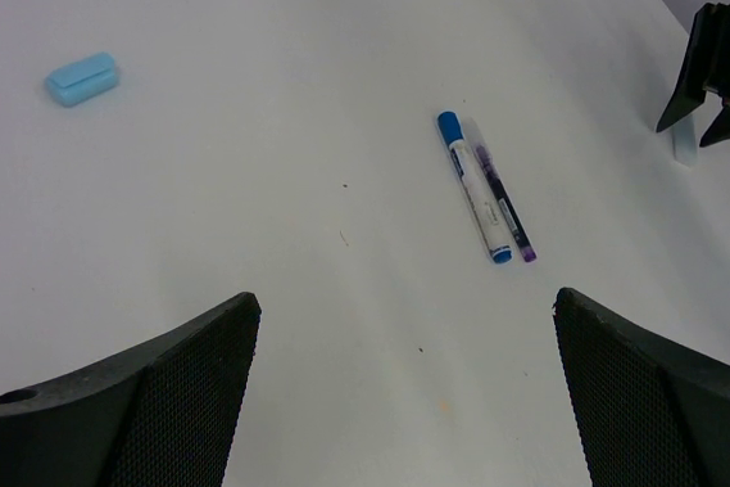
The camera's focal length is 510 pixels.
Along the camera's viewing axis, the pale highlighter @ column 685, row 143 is 55.5 centimetres out.
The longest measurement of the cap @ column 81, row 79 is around 4.6 centimetres.
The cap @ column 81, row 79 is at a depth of 34.1 centimetres.
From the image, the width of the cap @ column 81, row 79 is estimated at 2.5 centimetres.
